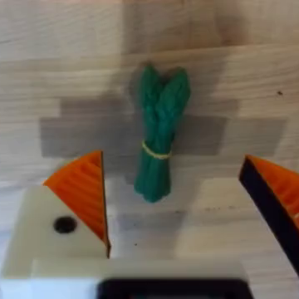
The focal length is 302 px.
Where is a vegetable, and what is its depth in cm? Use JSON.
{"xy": [158, 132], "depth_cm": 19.8}
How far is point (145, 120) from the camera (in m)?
0.202
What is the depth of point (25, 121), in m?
0.213
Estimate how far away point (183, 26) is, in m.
0.187
